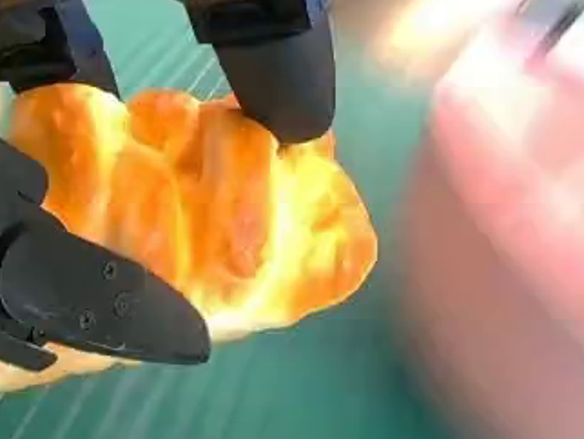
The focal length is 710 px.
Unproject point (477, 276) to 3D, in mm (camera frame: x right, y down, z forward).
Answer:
(51, 15, 210)

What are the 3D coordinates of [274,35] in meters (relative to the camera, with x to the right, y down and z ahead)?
(-0.003, -0.032, 0.123)

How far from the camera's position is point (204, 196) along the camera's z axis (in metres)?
0.137

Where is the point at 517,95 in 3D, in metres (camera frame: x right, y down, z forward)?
(0.094, -0.053, 0.309)

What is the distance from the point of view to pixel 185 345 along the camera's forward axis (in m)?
0.121

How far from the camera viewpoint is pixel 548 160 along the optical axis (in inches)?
12.95

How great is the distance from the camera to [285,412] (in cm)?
24.3

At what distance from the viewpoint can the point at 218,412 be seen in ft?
0.751

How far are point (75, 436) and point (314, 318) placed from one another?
113 millimetres

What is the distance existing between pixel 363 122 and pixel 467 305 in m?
0.234

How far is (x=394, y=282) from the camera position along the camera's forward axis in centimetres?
32.7

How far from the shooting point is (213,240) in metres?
0.137

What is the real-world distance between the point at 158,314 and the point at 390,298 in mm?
215

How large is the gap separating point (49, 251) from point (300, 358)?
0.180m

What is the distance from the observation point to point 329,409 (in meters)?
0.255

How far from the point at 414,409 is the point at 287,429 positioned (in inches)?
2.34

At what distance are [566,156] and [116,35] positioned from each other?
22.7 centimetres

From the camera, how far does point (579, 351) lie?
19.0 centimetres
